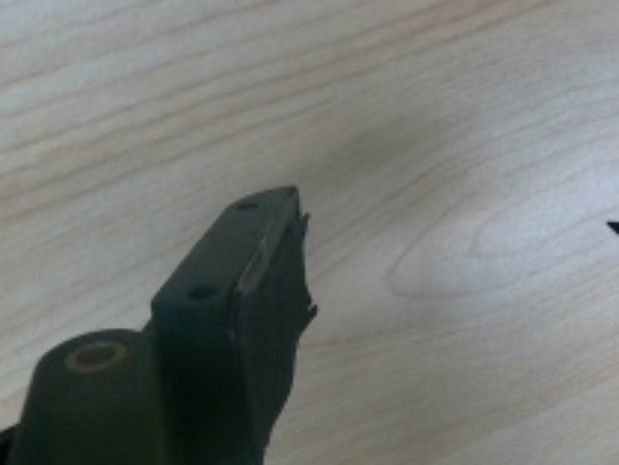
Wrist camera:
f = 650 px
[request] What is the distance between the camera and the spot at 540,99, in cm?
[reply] About 14.3 centimeters
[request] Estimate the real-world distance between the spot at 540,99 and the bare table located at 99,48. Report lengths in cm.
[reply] About 9.6 centimeters
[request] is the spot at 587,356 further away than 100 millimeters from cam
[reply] Yes
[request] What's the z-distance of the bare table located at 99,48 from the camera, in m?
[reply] About 0.143 meters
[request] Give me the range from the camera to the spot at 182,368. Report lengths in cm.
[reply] About 8.2 centimeters
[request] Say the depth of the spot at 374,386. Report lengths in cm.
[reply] About 15.5 centimeters
